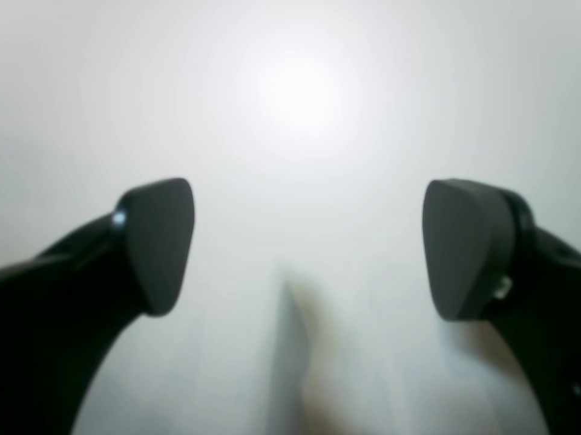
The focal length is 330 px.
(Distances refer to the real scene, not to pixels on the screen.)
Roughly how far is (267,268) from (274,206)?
38mm

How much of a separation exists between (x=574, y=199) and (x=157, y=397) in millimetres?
268

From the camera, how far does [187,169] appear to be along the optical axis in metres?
0.223

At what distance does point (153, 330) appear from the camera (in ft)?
0.750

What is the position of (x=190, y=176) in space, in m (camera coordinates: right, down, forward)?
(-0.065, -0.027, 0.222)

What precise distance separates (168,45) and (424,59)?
171mm

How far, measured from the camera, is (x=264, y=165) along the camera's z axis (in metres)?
0.203

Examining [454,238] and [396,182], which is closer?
[454,238]

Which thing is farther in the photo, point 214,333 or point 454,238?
point 214,333

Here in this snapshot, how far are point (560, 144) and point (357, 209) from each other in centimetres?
10.0

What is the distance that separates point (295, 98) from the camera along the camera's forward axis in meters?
0.197

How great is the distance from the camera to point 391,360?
0.172 m

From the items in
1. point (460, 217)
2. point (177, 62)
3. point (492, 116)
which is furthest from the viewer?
point (177, 62)

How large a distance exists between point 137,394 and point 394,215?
211mm

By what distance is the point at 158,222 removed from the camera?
0.275ft

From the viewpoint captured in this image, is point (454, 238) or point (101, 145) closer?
point (454, 238)

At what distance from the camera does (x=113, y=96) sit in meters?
0.251

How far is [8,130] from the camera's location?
0.961ft

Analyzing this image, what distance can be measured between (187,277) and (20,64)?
0.806 ft

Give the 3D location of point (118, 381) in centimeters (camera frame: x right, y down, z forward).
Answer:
(-12.1, 11.6, 23.8)

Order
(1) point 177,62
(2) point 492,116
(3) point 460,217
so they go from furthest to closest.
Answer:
(1) point 177,62 > (2) point 492,116 > (3) point 460,217

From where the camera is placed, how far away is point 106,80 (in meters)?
0.255

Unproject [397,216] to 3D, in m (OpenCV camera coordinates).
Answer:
(0.058, -0.001, 0.174)
